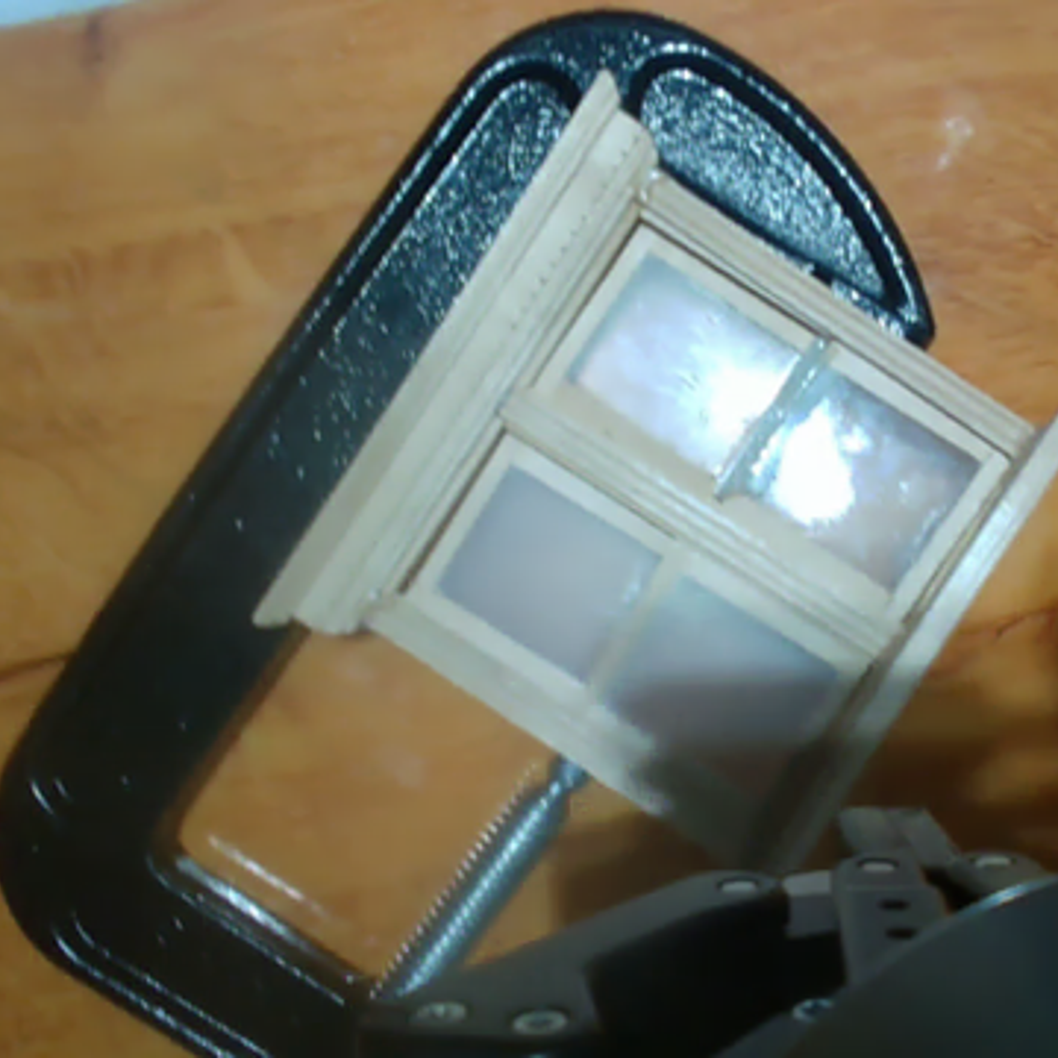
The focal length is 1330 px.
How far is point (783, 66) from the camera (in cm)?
35.9
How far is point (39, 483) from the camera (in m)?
0.359
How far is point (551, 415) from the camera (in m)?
0.335
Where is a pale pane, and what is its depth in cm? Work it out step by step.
Position in the image: (545, 571)
Edge pixels: (472, 526), (619, 617)
Span in pixels = √((619 - 472)² + (617 - 526)²) = 173 px
Physical span ≈ 4.5 cm
Distance from the camera = focal length × physical span / span in pixels = 1330 × 4.5 / 173 = 34.6 cm
